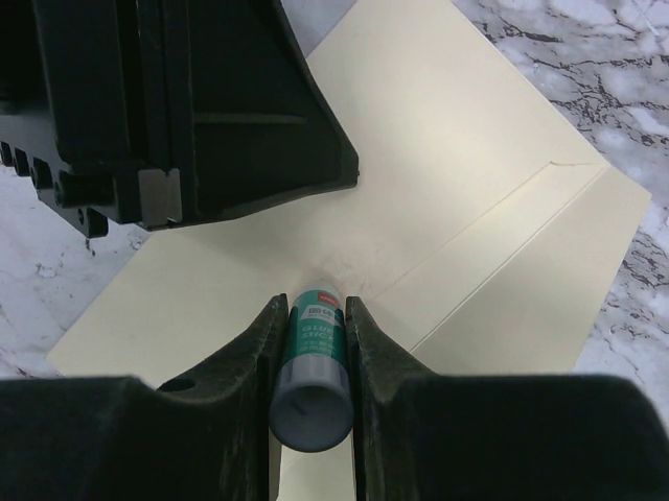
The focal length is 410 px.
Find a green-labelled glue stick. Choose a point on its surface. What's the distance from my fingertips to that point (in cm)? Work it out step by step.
Where the fingertips would meet: at (321, 307), depth ≈ 14.9 cm
Green-labelled glue stick: at (312, 361), depth ≈ 10.4 cm
Ahead = object depth - fingertip depth = 10.4 - 14.9 = -4.5 cm
Right of the fingertips ≈ -0.1 cm
Down from the fingertips ≈ 0.8 cm
Total distance = √(ahead² + right² + down²) = √((-4.5)² + (-0.1)² + 0.8²) = 4.6 cm
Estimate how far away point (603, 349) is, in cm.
16.1
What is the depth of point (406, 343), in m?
0.167
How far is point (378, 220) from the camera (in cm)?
16.2
